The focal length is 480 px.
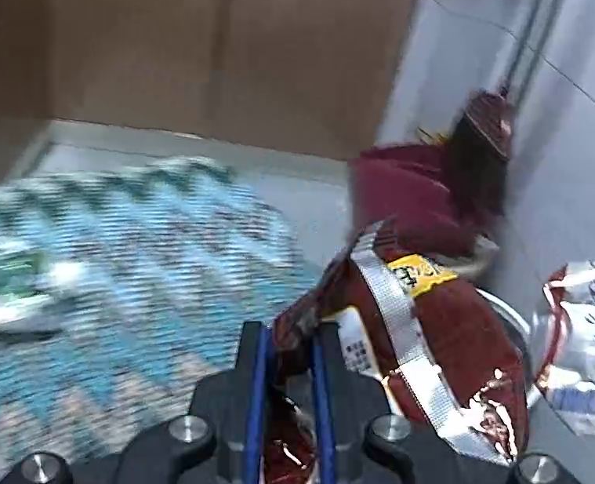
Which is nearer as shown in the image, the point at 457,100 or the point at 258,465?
the point at 258,465

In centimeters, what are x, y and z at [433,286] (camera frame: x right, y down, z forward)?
(4.2, 1.4, 14.5)

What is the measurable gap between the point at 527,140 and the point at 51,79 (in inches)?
45.52

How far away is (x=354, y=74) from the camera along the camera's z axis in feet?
3.823

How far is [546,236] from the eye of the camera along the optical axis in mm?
757

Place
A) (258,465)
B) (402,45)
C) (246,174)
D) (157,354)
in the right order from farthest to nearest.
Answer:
1. (246,174)
2. (402,45)
3. (157,354)
4. (258,465)

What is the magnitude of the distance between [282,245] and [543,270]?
0.550 meters

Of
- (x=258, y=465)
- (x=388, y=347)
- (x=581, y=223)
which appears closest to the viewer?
(x=258, y=465)

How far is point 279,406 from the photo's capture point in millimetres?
124

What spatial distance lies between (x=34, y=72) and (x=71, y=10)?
17.9 centimetres

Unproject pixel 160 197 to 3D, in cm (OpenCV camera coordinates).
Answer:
(-13.1, -4.2, 44.5)

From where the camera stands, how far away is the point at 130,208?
1.396 feet

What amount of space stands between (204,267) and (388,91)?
3.150ft

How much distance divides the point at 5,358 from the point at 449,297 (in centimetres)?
29.4

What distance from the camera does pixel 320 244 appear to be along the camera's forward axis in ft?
3.851

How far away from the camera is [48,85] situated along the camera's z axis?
1.118 metres

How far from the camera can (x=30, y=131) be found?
1.057 m

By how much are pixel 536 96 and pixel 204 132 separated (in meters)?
0.842

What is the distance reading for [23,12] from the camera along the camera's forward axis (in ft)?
2.794

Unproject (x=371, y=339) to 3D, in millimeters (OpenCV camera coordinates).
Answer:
(21, 28, 136)

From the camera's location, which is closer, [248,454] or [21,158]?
[248,454]

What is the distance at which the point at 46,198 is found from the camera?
404 millimetres

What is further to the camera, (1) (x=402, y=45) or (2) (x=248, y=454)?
(1) (x=402, y=45)
